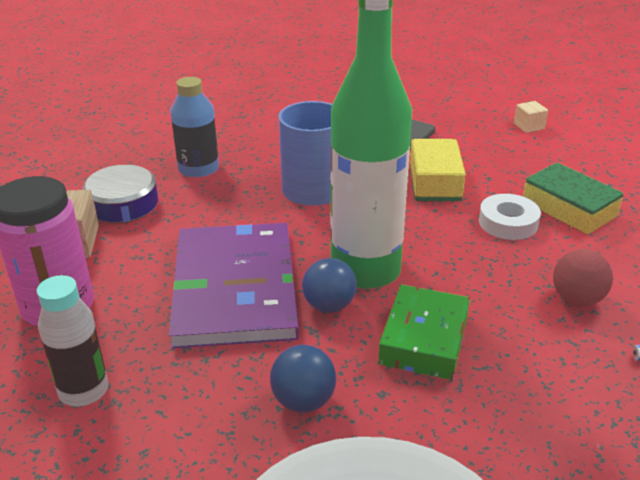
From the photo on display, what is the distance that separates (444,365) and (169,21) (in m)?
1.015

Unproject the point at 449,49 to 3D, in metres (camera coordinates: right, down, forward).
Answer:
(0.225, -0.331, 1.324)

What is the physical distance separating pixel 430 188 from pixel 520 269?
0.159 m

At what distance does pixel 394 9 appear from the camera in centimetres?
149.5

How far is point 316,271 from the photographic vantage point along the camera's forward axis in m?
0.733

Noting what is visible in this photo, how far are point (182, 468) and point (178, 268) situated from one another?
243 millimetres

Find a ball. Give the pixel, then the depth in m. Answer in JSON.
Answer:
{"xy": [303, 378], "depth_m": 0.619}

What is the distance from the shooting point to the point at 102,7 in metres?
1.515

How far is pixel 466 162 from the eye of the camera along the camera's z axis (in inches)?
39.49

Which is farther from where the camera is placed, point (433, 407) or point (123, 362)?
point (123, 362)

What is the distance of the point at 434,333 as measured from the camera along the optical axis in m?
0.694

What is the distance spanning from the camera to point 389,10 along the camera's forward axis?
651 mm

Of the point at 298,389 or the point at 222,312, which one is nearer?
the point at 298,389

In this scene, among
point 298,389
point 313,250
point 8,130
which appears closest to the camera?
point 298,389

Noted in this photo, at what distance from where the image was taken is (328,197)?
3.016 feet

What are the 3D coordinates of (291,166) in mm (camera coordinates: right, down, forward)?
(-34, -87, 899)

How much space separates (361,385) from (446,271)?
0.192 m

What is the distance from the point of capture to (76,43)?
1357mm
